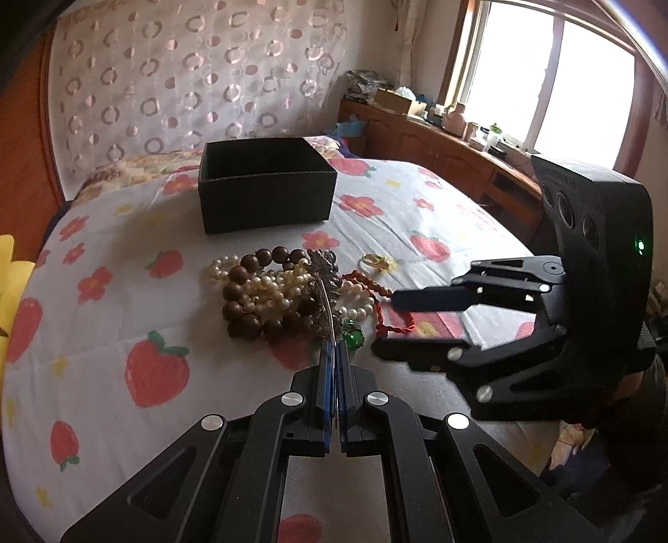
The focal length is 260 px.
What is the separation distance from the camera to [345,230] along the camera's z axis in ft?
0.853

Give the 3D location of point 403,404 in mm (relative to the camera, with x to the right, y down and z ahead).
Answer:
(23, 39, 75)

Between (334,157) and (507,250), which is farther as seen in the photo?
(334,157)

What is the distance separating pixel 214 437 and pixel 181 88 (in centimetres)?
208.8

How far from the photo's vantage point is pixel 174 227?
22.3cm

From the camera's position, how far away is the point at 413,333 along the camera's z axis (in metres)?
0.183

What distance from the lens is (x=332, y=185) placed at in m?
0.234

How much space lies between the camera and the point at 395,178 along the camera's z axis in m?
0.397

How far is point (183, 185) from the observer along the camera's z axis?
284 millimetres

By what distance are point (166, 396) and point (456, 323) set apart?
0.219 metres

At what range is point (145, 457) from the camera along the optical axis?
0.289ft

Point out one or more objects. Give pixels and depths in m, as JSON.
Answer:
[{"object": "silver hair comb", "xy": [324, 288], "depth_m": 0.147}, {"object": "wooden counter", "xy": [451, 155], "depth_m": 1.246}]

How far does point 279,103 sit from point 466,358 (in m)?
2.180

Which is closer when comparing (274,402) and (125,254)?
(274,402)

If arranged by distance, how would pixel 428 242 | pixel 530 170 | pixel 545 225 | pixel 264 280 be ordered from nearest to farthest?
pixel 264 280 → pixel 428 242 → pixel 545 225 → pixel 530 170

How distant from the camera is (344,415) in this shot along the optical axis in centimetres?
7.5

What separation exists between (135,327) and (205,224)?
0.367ft

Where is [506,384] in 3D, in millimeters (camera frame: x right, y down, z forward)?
(73, 42, 85)
